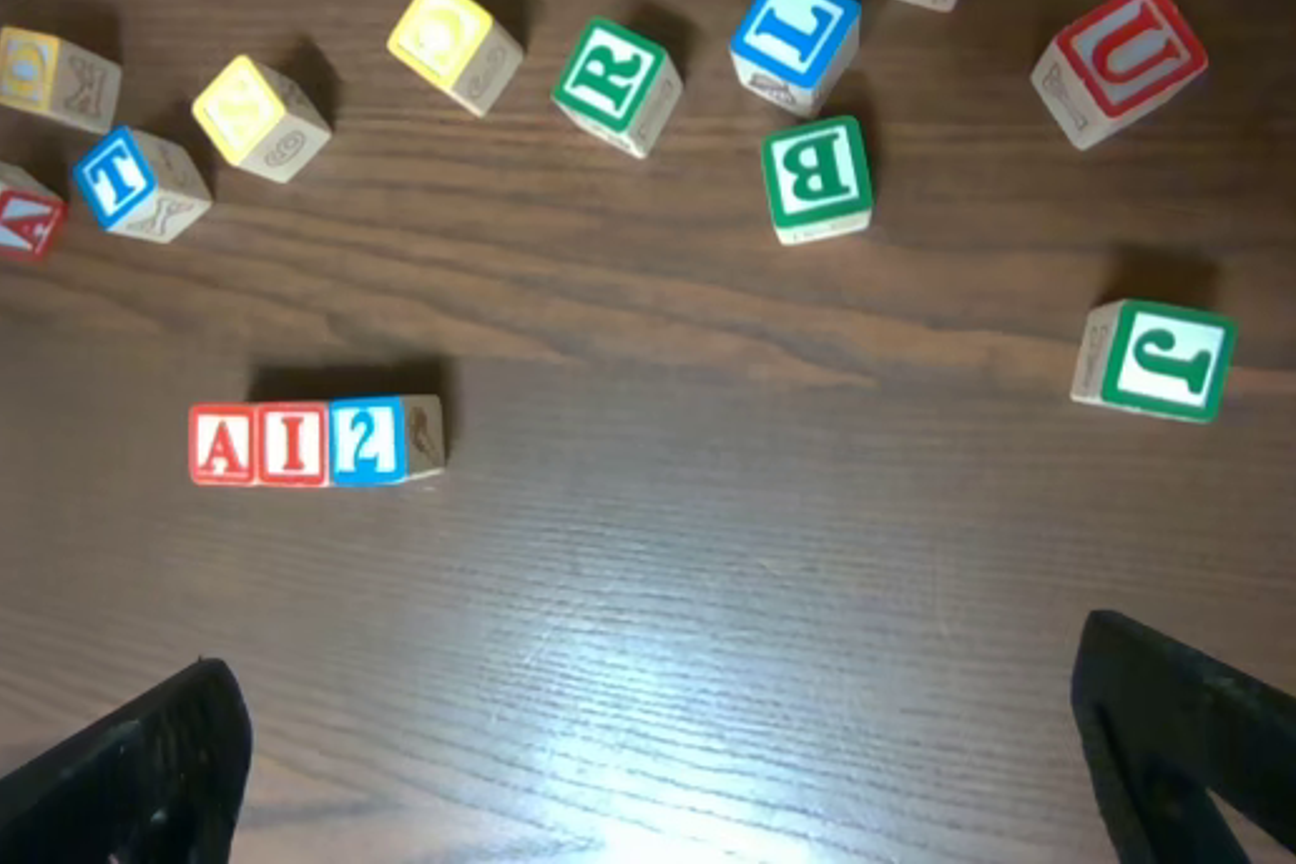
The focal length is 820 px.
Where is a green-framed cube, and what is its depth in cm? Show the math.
Location: (621, 86)
Edges: (571, 60), (668, 112)
Span in the image = √((668 - 571)² + (112 - 60)²) = 110 px
Physical span ≈ 3.7 cm
Depth = focal length × physical span / span in the image = 820 × 3.7 / 110 = 27.6 cm
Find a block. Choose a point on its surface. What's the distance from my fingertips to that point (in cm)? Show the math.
Where the fingertips would meet: at (631, 707), depth ≈ 9.5 cm
Block: at (453, 43), depth ≈ 27.4 cm
Ahead = object depth - fingertip depth = 27.4 - 9.5 = 17.9 cm
Right of the fingertips ≈ -6.0 cm
Down from the fingertips ≈ -15.8 cm
Distance = √(ahead² + right² + down²) = √(17.9² + (-6.0)² + (-15.8)²) = 24.6 cm
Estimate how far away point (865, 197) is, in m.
0.245
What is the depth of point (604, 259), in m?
0.296
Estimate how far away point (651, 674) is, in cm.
29.6
